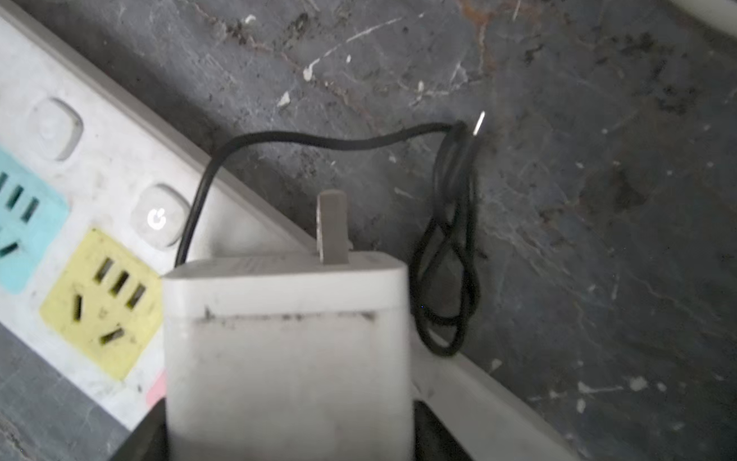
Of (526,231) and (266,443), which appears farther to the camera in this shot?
(526,231)

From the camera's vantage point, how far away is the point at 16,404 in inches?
5.26

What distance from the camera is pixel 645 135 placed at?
0.148m

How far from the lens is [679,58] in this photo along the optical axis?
146mm

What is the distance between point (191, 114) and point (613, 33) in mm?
149

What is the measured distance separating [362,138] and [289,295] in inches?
3.00

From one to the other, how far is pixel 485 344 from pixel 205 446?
4.18 inches

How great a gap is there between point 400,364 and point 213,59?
0.376 feet

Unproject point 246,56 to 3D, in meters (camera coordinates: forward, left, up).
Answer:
(0.128, 0.045, 0.060)

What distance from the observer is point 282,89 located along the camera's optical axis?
13.1cm

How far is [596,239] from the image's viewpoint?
5.92 inches

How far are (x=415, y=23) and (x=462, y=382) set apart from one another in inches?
4.33

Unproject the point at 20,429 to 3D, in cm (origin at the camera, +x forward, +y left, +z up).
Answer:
(13.5, 14.2, -7.7)

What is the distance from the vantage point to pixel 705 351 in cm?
15.9

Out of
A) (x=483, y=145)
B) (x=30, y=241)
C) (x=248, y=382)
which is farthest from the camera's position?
(x=483, y=145)

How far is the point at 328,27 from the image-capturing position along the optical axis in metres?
0.131

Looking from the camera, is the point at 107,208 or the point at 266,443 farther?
the point at 107,208

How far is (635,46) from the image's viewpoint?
0.143 m

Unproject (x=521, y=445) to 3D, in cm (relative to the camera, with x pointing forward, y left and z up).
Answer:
(12.2, -4.1, -5.6)

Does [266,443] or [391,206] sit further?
[391,206]

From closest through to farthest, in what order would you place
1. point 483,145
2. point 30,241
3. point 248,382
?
point 248,382, point 30,241, point 483,145

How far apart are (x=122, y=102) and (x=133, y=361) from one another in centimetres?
7.5

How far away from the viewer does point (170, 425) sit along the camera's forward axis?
0.245ft
